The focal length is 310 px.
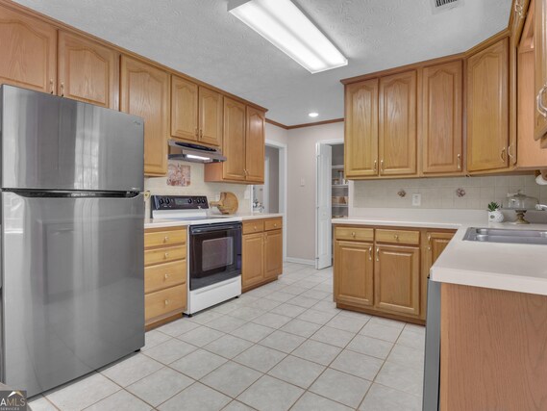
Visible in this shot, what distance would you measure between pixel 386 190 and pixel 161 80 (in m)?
2.64

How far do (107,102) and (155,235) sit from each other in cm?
117

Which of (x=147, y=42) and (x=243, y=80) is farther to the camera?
(x=243, y=80)

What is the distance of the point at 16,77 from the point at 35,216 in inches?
41.5

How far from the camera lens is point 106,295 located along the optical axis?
2016 millimetres

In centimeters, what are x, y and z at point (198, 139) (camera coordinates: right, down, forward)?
(-83, -73, 340)

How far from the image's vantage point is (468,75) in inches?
108

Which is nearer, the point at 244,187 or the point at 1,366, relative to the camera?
the point at 1,366

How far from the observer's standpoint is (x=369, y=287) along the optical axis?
297cm

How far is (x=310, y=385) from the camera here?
185cm

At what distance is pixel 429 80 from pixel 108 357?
3.47m

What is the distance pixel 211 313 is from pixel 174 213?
114 centimetres

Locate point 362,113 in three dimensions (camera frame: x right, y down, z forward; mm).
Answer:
(944, -976, 3267)

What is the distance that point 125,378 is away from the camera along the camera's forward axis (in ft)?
6.30

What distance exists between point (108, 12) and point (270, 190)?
425cm

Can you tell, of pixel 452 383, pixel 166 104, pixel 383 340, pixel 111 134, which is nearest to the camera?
pixel 452 383

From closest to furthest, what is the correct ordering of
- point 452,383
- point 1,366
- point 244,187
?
point 452,383
point 1,366
point 244,187

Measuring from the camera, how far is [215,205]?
3.95 metres

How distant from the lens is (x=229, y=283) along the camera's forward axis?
3.35 m

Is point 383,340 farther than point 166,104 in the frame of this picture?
No

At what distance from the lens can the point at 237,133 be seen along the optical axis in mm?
3943

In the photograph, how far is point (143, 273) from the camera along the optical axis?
7.45ft

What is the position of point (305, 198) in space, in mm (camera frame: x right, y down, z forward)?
(540, -114, 5267)
